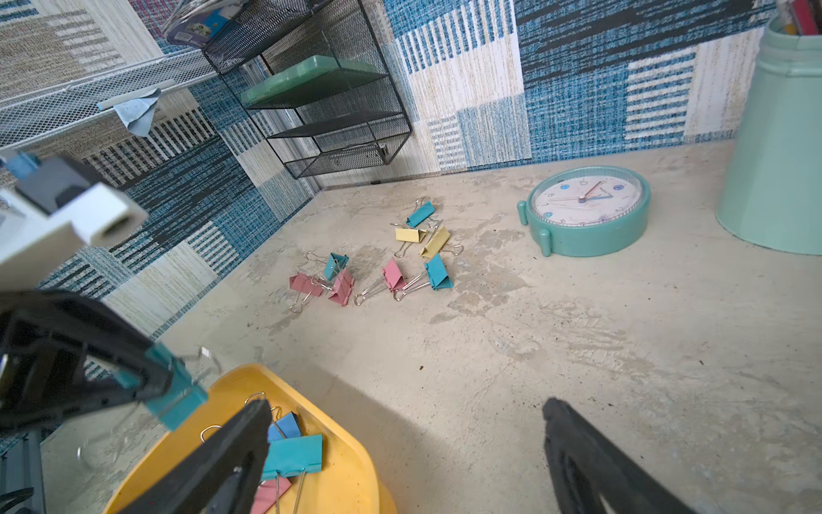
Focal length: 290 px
(1) Which way should I push the round teal clock to get it closer to the teal clip seen at column 426, row 209: left or right, from the camera's view?
Solution: left
(2) Suppose the round teal clock leans over sideways onto the teal clip seen at column 426, row 209. Which side of the round teal clock should be propped, right or left, camera's view?
Solution: left
(3) For which would a laser rangefinder at the camera measure a longer light flight time: the teal clip seen at column 426, row 209 or the round teal clock?
Solution: the teal clip
(4) Moving the round teal clock and the teal clip seen at column 426, row 209 only sideways so that one eclipses the other as seen from the camera, which does the eclipsing, the round teal clock or the teal clip seen at column 426, row 209?
Solution: the round teal clock
